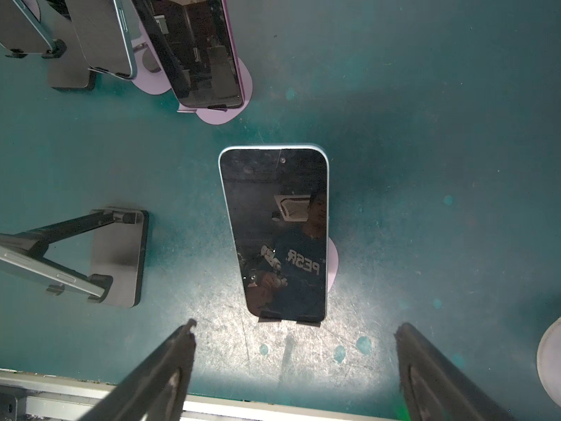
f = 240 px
Question: In the actual world, the purple-edged phone at pixel [202, 54] is how far from the blue-edged phone at pixel [275, 233]?
A. 65 mm
B. 103 mm
C. 162 mm
D. 254 mm
Answer: C. 162 mm

Question: Tell me how far into the scene the purple-edged phone at pixel [202, 54] sits, measured from the camera.
A. 95 mm
B. 208 mm
Answer: B. 208 mm

Question: Estimate how far from the lens the blue-edged phone at pixel [275, 233] is.
A. 99 mm
B. 170 mm
C. 57 mm
D. 33 mm
Answer: B. 170 mm

Question: Tell me whether the spot at [236, 216] is closer to the camera than the spot at [128, 234].
A. No
B. Yes
Answer: B. Yes

Question: What depth would a depth sensor at the camera report for the spot at [18, 325]?
A. 80 mm
B. 169 mm
C. 355 mm
Answer: C. 355 mm

Question: Give me the depth of the spot at [156, 334].
A. 309 mm
B. 165 mm
Answer: A. 309 mm

